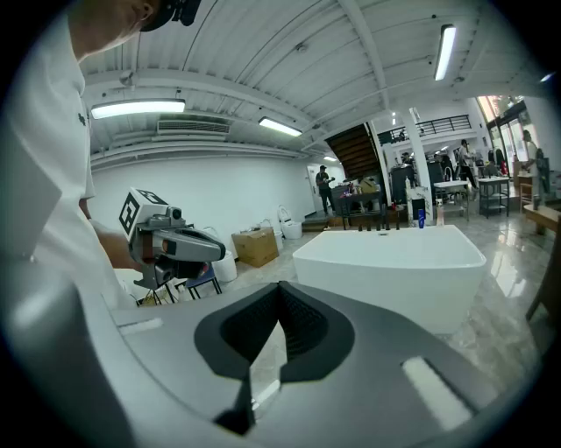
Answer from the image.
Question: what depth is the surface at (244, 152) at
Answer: 316.8 cm

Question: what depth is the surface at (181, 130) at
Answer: 164.1 cm

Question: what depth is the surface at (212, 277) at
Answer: 147.0 cm

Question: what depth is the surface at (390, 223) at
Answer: 270.0 cm

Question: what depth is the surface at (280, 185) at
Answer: 420.1 cm

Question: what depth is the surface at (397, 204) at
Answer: 269.5 cm

